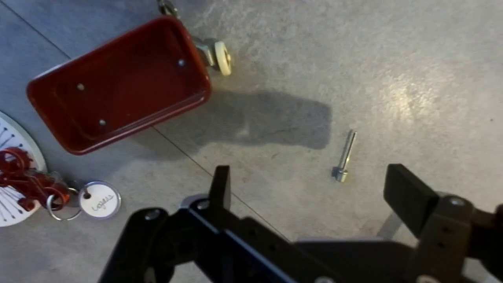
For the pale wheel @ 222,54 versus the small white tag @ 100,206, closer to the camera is the pale wheel.
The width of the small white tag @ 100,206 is 3 centimetres.
